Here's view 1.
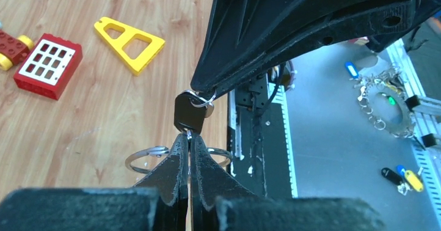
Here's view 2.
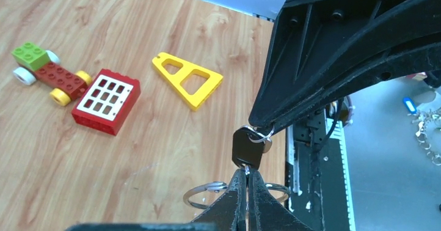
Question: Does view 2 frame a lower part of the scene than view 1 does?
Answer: No

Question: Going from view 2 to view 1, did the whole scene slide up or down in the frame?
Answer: Up

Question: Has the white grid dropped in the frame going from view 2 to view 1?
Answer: No

